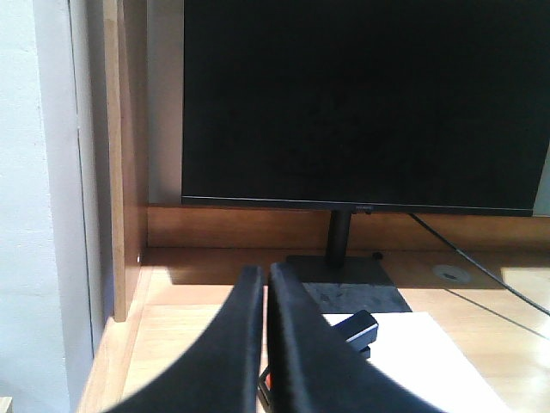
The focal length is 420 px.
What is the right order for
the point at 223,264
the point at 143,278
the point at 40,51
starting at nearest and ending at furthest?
the point at 40,51, the point at 143,278, the point at 223,264

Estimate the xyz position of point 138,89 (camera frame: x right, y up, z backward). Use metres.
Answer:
(-0.180, 0.135, -0.598)

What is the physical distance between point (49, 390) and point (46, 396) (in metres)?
0.01

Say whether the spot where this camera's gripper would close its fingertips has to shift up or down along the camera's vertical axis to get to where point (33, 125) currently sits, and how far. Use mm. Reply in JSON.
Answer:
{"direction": "up", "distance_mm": 97}

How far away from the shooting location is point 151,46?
679 mm

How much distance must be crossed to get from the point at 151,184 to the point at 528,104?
0.60 meters

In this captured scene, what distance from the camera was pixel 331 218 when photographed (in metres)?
0.73

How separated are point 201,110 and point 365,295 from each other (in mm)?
379

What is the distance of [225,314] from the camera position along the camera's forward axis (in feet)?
0.29

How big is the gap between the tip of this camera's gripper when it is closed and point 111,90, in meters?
0.41

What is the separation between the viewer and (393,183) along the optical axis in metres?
0.61

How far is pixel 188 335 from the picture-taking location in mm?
559

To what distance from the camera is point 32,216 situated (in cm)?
50.5

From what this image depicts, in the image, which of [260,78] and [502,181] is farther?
[502,181]

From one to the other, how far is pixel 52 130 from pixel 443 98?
49.8 centimetres

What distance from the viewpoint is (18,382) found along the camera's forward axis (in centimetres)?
58.0

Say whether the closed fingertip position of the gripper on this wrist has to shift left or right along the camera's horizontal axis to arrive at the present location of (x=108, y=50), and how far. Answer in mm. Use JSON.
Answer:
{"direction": "left", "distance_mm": 170}

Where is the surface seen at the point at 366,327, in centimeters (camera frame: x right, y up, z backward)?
(11.1, -15.9, -47.9)

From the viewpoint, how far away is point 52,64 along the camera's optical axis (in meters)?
0.49

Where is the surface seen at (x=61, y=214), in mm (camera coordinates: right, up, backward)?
(-258, -36, -536)

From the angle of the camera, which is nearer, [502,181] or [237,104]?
[237,104]

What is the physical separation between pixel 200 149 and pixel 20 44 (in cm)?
22.9

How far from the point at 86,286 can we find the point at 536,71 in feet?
2.35

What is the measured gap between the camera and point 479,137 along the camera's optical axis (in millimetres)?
601

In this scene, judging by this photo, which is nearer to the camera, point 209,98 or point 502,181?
point 209,98

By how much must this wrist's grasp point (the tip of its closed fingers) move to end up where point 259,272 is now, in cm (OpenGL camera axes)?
(-0.2, 0.7, 0.9)

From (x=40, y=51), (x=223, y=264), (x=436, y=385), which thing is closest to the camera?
(x=40, y=51)
